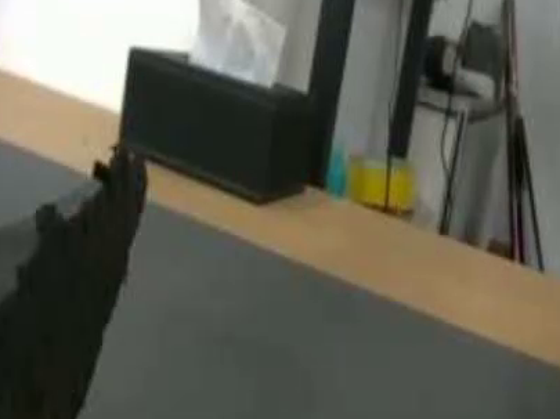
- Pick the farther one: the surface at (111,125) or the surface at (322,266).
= surface at (111,125)
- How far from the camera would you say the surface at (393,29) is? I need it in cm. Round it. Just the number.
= 137
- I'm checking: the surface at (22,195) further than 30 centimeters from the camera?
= Yes
